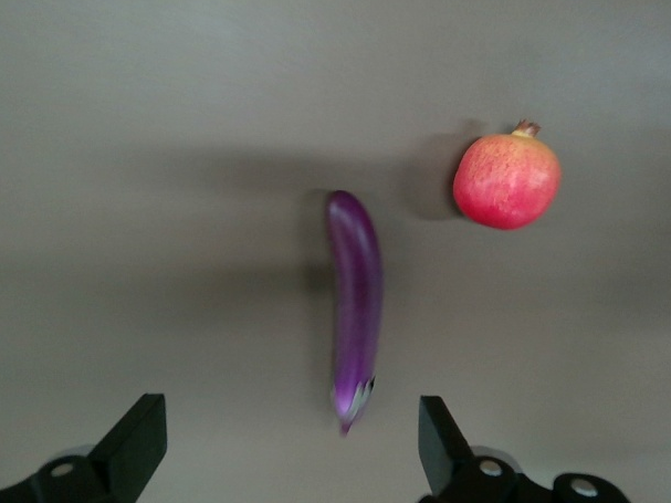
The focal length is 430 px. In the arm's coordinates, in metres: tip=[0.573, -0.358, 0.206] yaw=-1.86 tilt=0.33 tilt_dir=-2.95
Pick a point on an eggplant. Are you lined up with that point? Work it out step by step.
Eggplant: pixel (354, 301)
Going straight down, the gripper lands at: (268, 225)
Gap right in the image ≈ 0.067 m
Gap up in the image ≈ -0.065 m
Image right, in the arm's axes = (cos(yaw), sin(yaw)) = (cos(-1.86), sin(-1.86)) = (-0.285, -0.958)
Image up, in the arm's axes = (-sin(yaw), cos(yaw)) = (0.958, -0.285)
Move = gap right · image right + gap up · image up = 0.067 · (-0.285, -0.958) + (-0.065) · (0.958, -0.285) = (-0.081, -0.046) m
New position = tip + move = (0.573, -0.358) + (-0.081, -0.046) = (0.492, -0.404) m
Length of the move = √((-0.081)² + (-0.046)²) = 0.093 m
Lined up (within 0.02 m)? 0.093 ≥ 0.02, so no
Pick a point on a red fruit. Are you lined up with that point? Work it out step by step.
Red fruit: pixel (507, 178)
Going straight down, the gripper lands at: (268, 225)
Gap right in the image ≈ 0.177 m
Gap up in the image ≈ 0.042 m
Image right, in the arm's axes = (cos(yaw), sin(yaw)) = (cos(-1.86), sin(-1.86)) = (-0.285, -0.958)
Image up, in the arm's axes = (-sin(yaw), cos(yaw)) = (0.958, -0.285)
Move = gap right · image right + gap up · image up = 0.177 · (-0.285, -0.958) + 0.042 · (0.958, -0.285) = (-0.010, -0.182) m
New position = tip + move = (0.573, -0.358) + (-0.010, -0.182) = (0.563, -0.540) m
Length of the move = √((-0.010)² + (-0.182)²) = 0.182 m
Lined up (within 0.02 m)? 0.182 ≥ 0.02, so no
